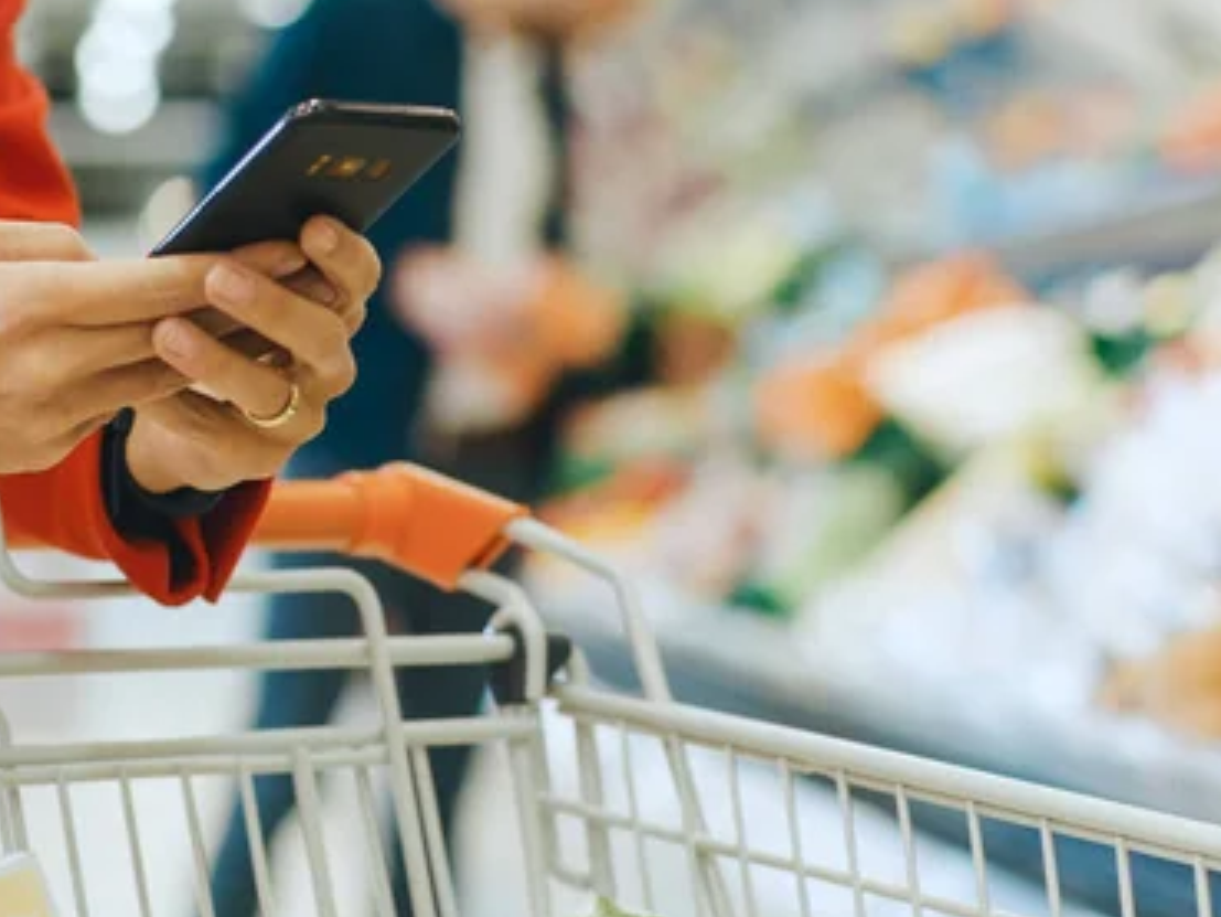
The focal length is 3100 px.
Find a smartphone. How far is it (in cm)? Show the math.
Location: (316, 173)
Endpoints: (153, 249), (454, 114)
Apparent span = √((454 - 153)² + (249 - 114)²) = 330 px
True span ≈ 13.9 cm
Distance from the camera = focal length × true span / apparent span = 3100 × 13.9 / 330 = 130.6 cm
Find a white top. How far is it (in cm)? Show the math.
Location: (494, 206)
Endpoints: (468, 428), (514, 41)
Apparent span = √((514 - 468)² + (428 - 41)²) = 390 px
True span ≈ 42.9 cm
Distance from the camera = focal length × true span / apparent span = 3100 × 42.9 / 390 = 341.0 cm
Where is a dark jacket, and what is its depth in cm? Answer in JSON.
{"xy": [362, 67], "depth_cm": 300.4}
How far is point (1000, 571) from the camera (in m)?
2.730
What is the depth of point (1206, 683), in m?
2.383
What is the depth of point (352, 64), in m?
2.990
